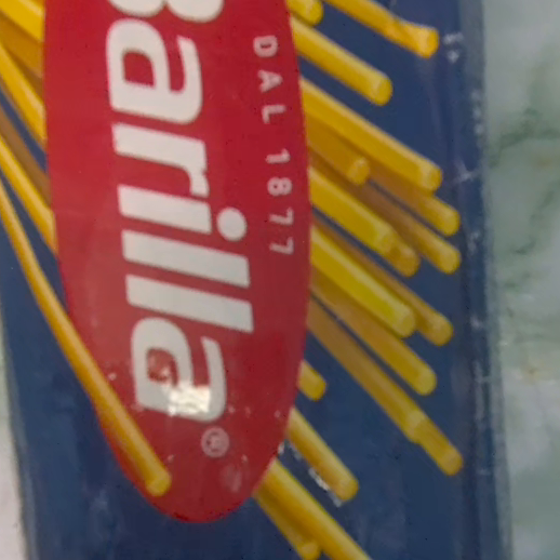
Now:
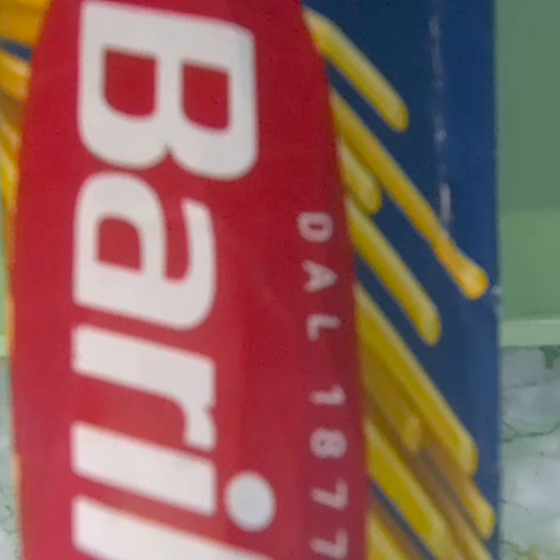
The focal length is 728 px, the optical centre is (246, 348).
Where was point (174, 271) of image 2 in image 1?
moved
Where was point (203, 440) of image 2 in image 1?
moved
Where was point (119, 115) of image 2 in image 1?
moved
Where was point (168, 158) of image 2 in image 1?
moved
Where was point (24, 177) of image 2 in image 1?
moved
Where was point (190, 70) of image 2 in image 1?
moved
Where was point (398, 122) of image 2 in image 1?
moved
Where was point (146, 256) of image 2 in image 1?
moved
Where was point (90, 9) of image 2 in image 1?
moved
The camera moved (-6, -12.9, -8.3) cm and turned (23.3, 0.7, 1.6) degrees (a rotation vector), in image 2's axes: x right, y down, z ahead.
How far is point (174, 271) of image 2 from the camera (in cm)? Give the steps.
In image 1: it moved, so can't triangulate
Depth by eye ≈ 5.5 cm
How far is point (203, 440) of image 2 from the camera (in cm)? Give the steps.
In image 1: it moved, so can't triangulate
Depth by eye ≈ 5.3 cm
